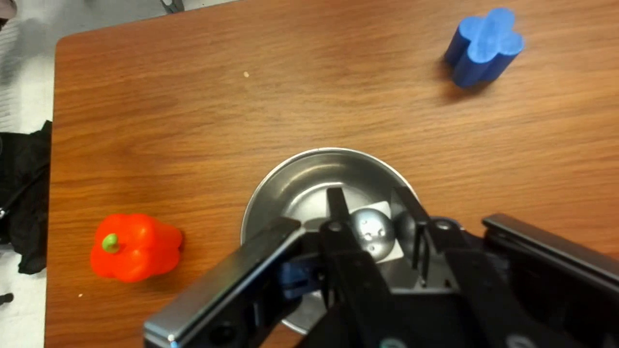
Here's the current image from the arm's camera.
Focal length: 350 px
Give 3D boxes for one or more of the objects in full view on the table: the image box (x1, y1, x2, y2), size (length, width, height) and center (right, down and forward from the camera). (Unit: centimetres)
red bell pepper: [90, 214, 182, 282]; [4.5, 4.1, 7.7]; [-12.3, 5.3, 26.1] cm
blue flower-shaped block: [445, 8, 524, 87]; [4.0, 3.7, 4.5]; [12.5, -8.8, 26.2] cm

